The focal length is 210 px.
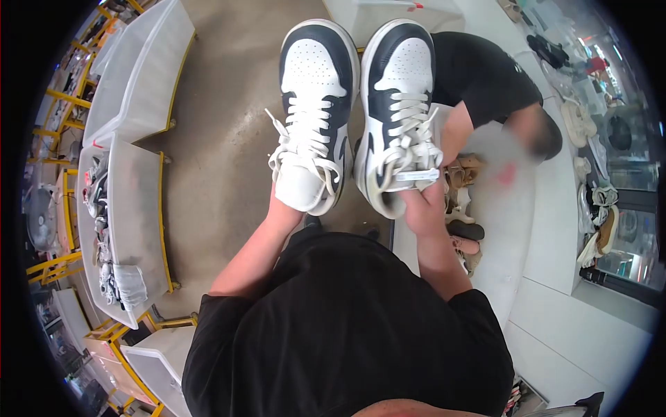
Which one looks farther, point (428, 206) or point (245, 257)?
point (245, 257)

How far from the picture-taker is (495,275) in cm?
120.7

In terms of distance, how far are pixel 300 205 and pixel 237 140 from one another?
1.582m

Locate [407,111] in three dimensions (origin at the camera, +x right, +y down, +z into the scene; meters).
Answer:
(0.063, -0.112, 0.205)

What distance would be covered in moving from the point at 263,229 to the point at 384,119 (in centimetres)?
25.5

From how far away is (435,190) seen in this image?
0.287 meters

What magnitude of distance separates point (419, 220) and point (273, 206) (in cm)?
22.5

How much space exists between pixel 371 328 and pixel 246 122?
170.6cm

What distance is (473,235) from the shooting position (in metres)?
1.355

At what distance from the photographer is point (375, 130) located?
0.233 m

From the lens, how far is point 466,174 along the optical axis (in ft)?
4.416

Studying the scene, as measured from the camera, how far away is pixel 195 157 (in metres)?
1.482

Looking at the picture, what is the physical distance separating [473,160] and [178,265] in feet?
8.797

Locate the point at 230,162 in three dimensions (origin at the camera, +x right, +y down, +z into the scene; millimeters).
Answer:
(-939, -414, 1452)

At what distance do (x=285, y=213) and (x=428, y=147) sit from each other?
226mm

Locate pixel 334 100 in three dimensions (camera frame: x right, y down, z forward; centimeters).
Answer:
(-1.6, -12.0, 19.9)

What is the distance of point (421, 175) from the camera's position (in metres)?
0.243

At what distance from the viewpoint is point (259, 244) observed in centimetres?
34.0

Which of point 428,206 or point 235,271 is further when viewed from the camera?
point 235,271

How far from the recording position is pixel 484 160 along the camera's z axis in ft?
3.929
